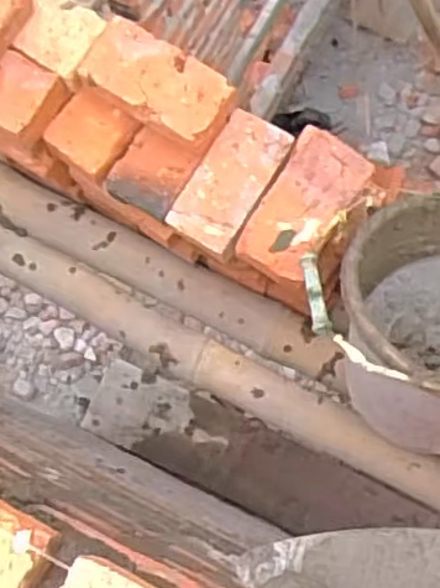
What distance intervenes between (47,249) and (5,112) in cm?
22.7

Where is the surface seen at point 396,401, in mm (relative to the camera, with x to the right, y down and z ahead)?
(187, 114, 824)

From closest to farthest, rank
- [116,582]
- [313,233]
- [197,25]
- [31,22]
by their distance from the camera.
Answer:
[116,582] < [313,233] < [31,22] < [197,25]

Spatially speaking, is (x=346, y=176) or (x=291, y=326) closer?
(x=346, y=176)

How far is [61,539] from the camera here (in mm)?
487

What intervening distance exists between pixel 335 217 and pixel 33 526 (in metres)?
0.463

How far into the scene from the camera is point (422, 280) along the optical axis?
93.7 cm

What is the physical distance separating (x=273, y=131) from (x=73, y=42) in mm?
249

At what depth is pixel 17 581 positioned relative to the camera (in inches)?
17.76

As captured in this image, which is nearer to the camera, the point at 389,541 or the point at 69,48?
the point at 389,541

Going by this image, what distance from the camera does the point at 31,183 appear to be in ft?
3.643

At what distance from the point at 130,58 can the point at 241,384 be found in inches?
16.25

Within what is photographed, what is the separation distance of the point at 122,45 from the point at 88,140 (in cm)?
11.4

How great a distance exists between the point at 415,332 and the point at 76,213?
0.476 metres

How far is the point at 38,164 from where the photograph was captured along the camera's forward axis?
983 millimetres

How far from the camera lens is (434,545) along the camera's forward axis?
480 mm

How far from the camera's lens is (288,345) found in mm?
1002

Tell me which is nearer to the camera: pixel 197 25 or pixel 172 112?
pixel 172 112

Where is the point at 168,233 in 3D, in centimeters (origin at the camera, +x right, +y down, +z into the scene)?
(-6.1, -7.2, 94.5)

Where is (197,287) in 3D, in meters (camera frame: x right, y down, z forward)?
(-0.029, -0.008, 1.031)

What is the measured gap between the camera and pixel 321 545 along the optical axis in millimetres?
482

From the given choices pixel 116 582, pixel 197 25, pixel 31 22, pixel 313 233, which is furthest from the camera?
pixel 197 25

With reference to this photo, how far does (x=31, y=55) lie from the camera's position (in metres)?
0.909
